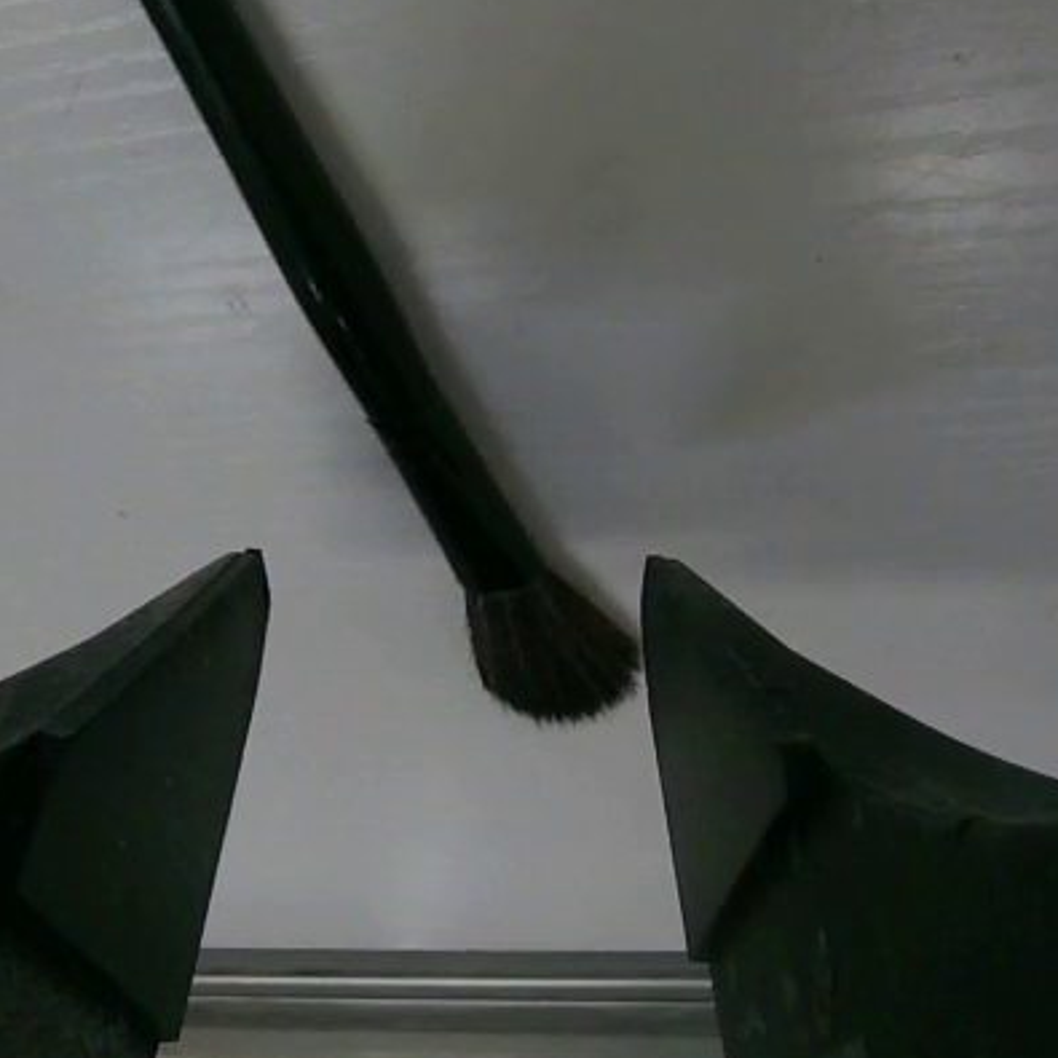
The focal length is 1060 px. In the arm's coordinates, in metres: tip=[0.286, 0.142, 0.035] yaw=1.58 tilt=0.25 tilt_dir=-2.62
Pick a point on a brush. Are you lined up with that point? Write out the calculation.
Brush: at (328, 263)
Spot straight below the gripper: (466, 506)
Gap right in the picture ≈ -0.018 m
Gap up in the picture ≈ 0.042 m
Picture right, in the arm's axes = (cos(yaw), sin(yaw)) = (cos(1.58), sin(1.58)) = (-0.009, 1.000)
Picture up, in the arm's axes = (-sin(yaw), cos(yaw)) = (-1.000, -0.009)
Move = gap right * picture right + gap up * picture up = -0.018 * (-0.009, 1.000) + 0.042 * (-1.000, -0.009) = (-0.042, -0.018) m
Goal = tip + move = (0.286, 0.142) + (-0.042, -0.018) = (0.244, 0.124) m
Length of the move = sqrt((-0.042)^2 + (-0.018)^2) = 0.046 m
Lined up (within 0.02 m)? 0.046 >= 0.02, so no
